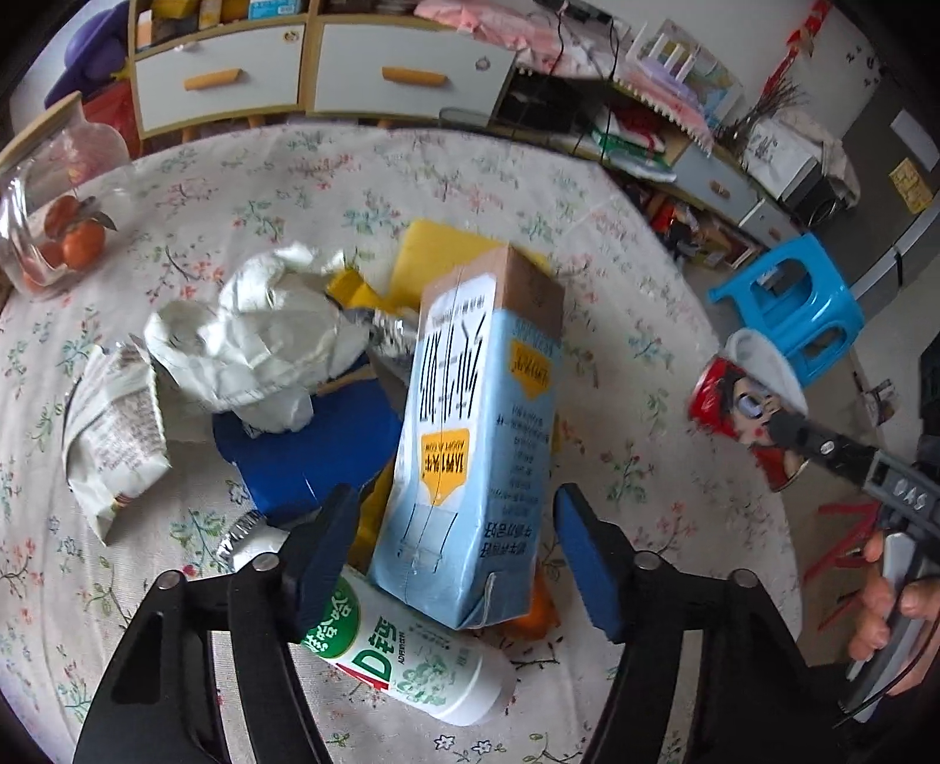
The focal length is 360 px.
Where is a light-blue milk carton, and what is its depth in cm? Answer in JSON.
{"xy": [482, 423], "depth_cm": 9.7}
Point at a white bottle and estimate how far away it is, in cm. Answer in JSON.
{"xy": [411, 664], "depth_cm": 8.9}
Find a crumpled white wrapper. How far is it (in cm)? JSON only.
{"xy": [258, 341], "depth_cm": 9.3}
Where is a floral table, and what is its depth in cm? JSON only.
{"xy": [411, 170], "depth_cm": 24.9}
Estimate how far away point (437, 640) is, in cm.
9.9
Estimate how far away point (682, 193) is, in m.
0.802
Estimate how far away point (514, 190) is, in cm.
27.6
